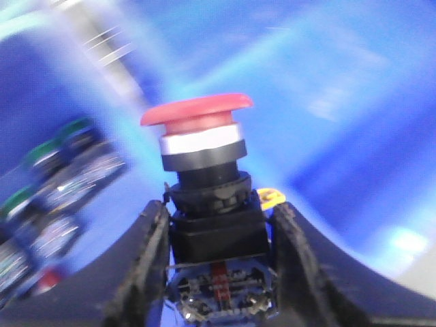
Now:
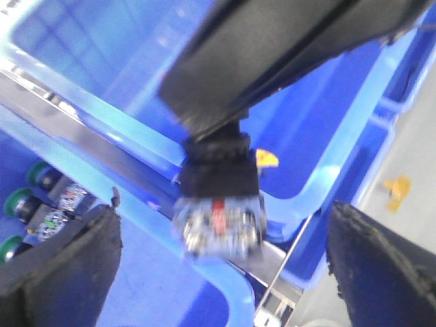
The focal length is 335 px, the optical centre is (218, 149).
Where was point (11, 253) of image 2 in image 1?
[21, 206]
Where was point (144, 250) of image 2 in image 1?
hidden
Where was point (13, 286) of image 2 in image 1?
on the gripper
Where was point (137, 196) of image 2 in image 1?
hidden
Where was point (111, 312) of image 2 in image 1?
hidden
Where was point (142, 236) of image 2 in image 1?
hidden
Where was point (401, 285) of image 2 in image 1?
on the gripper
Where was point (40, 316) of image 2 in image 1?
on the gripper
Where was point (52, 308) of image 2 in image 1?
on the gripper
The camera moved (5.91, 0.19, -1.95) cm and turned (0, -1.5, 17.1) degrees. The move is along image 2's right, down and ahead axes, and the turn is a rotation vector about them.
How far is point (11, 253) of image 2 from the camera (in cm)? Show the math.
Match in image 1: (21, 206)
Lens distortion: small
Corrected for the turn = (21, 206) rotated by (0, 1.5, -17.1) degrees = (57, 259)
Shift in x = 57 − 11 = 46 px
Pixels from centre = 57 − 218 = -161 px
Depth = (focal length × move right − pixels from centre × move ahead) / shift = (335 × 5.91 − (-161) × (-1.95)) / 46 = (1979.85 − 313.95) / 46 = 1665.9 / 46 = 36.2 cm
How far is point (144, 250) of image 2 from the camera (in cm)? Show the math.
Match in image 1: hidden, so can't triangulate
Depth by eye ≈ 37.7 cm
